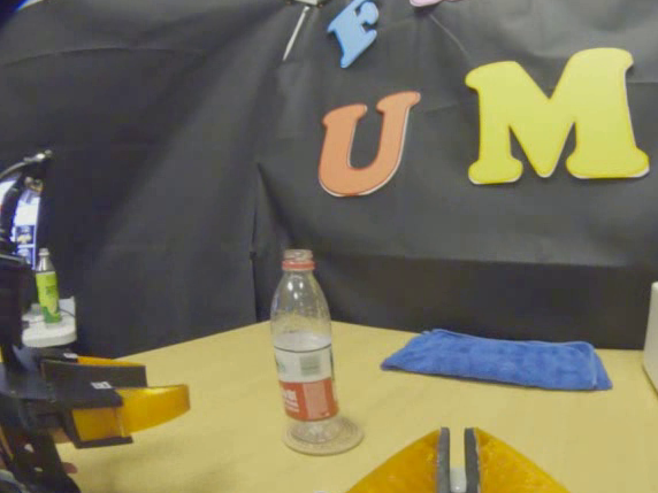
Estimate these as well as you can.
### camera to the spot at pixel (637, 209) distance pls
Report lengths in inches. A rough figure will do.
Approximately 17 inches.

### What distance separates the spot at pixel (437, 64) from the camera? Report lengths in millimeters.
Looks like 778 millimeters.

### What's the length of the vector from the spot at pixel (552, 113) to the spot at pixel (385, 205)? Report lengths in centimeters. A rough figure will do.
Around 43 centimeters, point to point.

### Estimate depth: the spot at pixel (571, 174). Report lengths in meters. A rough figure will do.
Estimated at 0.53 meters.

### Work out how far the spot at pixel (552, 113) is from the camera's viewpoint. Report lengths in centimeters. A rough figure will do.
55 centimeters or so.

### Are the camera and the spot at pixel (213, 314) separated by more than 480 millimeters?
Yes

